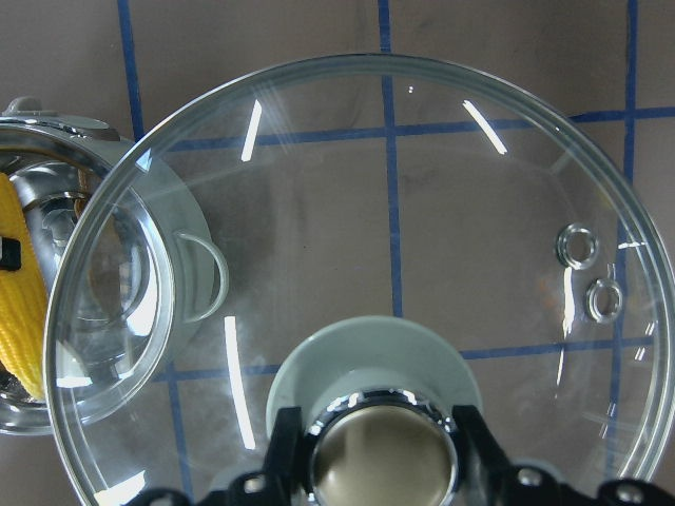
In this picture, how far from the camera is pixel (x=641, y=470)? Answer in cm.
about 19.1 centimeters

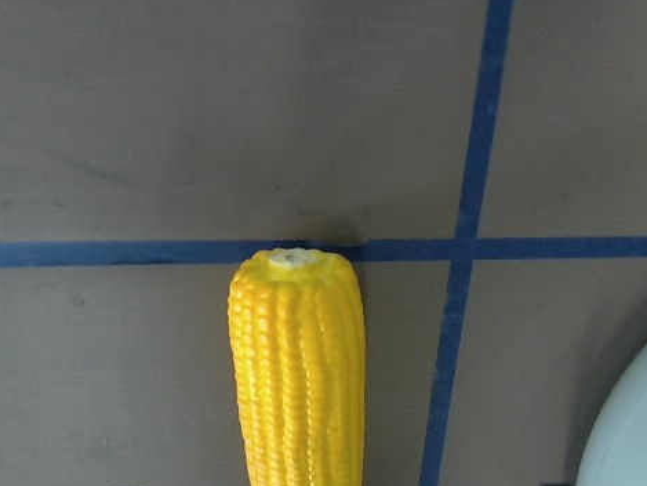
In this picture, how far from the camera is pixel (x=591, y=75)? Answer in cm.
about 25.8 centimeters

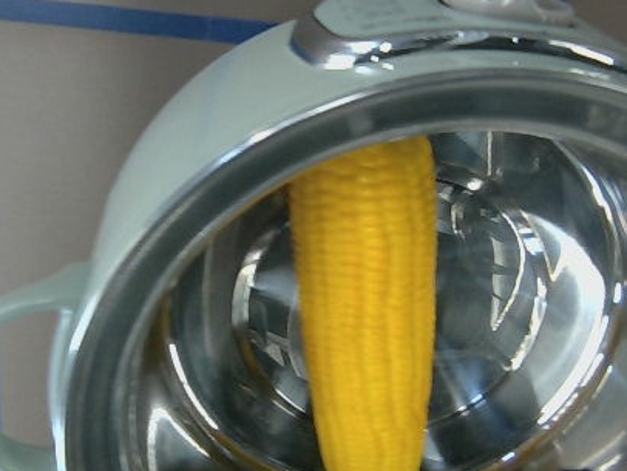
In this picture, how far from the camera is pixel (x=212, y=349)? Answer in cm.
about 28.1 centimeters

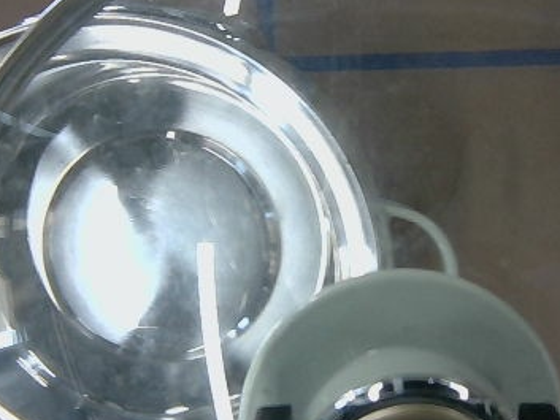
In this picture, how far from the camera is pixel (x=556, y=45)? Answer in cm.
about 39.8 centimeters

